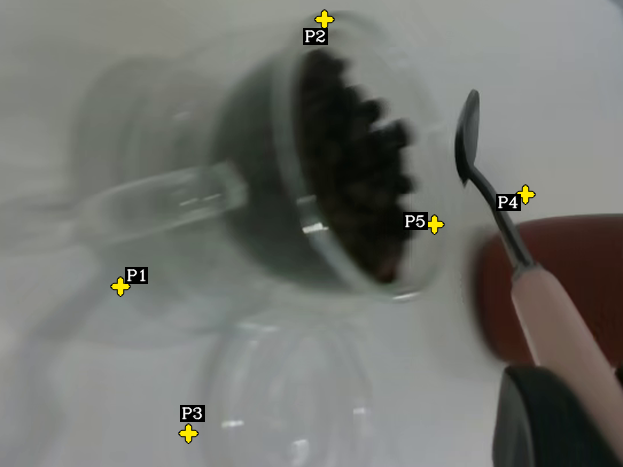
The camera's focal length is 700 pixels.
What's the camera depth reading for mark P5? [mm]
395 millimeters
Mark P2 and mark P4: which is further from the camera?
mark P4
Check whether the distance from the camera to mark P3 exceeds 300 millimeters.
no
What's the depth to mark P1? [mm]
227 millimeters
